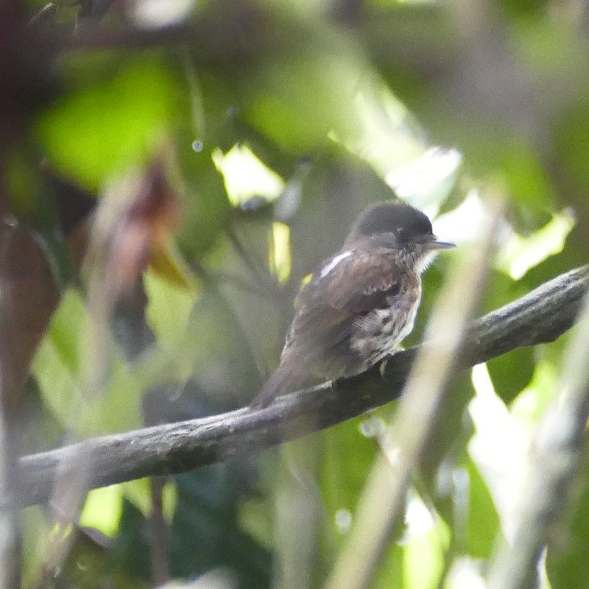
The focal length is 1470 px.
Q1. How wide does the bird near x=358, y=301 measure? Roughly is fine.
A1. Approx. 5 cm.

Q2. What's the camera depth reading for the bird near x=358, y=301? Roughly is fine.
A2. Approx. 69 cm.

